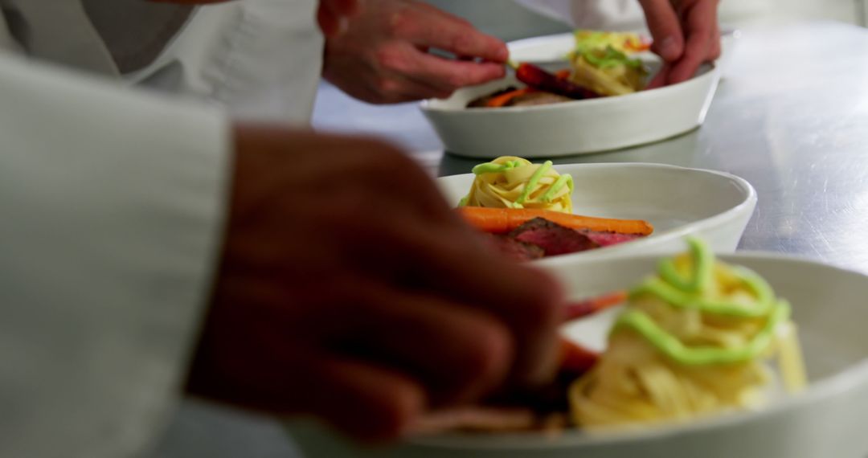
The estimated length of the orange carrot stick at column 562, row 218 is 5.2in.
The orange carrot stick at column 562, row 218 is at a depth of 42.2in.
